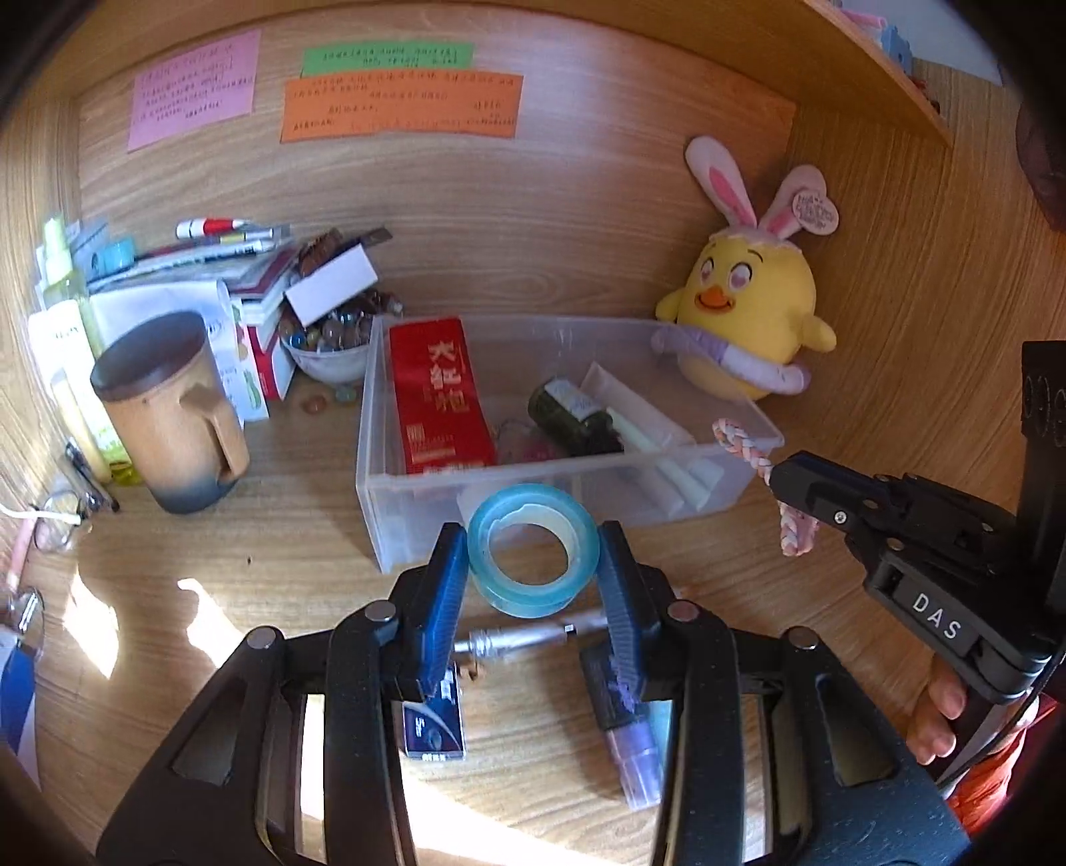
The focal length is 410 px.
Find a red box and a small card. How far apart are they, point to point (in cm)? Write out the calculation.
Red box: pixel (437, 397), depth ≈ 26.6 cm
Small card: pixel (434, 723), depth ≈ 14.8 cm
Difference in the image plane ≈ 15.7 cm
Depth difference = 26.6 − 14.8 = 11.8 cm
Total distance = √(difference in the image plane² + depth difference²) = √(15.7² + 11.8²) = 19.6 cm
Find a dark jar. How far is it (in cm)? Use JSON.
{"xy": [573, 417], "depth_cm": 27.7}
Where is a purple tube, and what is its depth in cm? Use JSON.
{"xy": [633, 753], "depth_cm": 13.5}
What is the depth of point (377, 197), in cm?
30.3
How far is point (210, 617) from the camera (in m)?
0.16
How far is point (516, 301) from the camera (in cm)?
40.9
